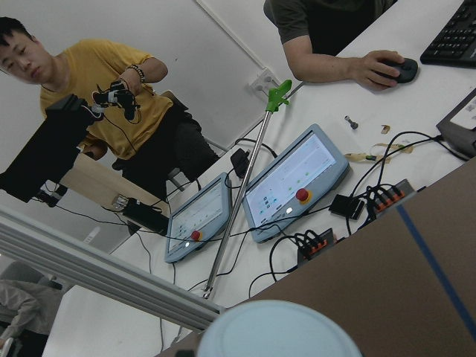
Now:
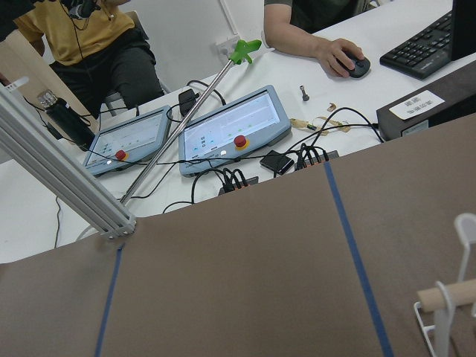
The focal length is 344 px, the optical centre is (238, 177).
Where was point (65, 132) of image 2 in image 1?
[143, 225]
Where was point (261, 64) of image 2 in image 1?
[298, 102]
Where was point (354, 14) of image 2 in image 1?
[376, 16]
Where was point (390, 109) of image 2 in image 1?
[452, 120]
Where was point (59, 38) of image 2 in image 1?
[114, 138]
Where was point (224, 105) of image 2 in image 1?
[276, 158]
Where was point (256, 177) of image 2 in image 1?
[330, 229]
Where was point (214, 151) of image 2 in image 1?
[280, 210]
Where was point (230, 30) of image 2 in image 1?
[258, 67]
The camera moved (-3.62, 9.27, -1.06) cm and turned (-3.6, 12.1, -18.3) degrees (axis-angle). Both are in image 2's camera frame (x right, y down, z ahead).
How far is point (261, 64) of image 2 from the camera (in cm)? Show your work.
Match in image 1: (298, 102)
Lens distortion: small
With the camera's turn undone = (298, 102) rotated by (3.6, -12.1, 18.3) degrees = (250, 92)
Parallax in y = 92 - 64 = 28 px
Pixels from centre = 92 - 177 = -85 px
Depth = (focal length * move down - pixels from centre * move ahead) / parallax = (344 * 9.27 - (-85) * (-1.06)) / 28 = (3188.88 - 90.1) / 28 = 3098.78 / 28 = 110.7 cm
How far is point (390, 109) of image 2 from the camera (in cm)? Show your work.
Match in image 1: (452, 120)
Lens distortion: small
With the camera's turn undone = (452, 120) rotated by (3.6, -12.1, 18.3) degrees = (373, 158)
Parallax in y = 158 - 109 = 49 px
Pixels from centre = 158 - 177 = -19 px
Depth = (focal length * move down - pixels from centre * move ahead) / parallax = (344 * 9.27 - (-19) * (-1.06)) / 49 = (3188.88 - 20.14) / 49 = 3168.74 / 49 = 64.7 cm
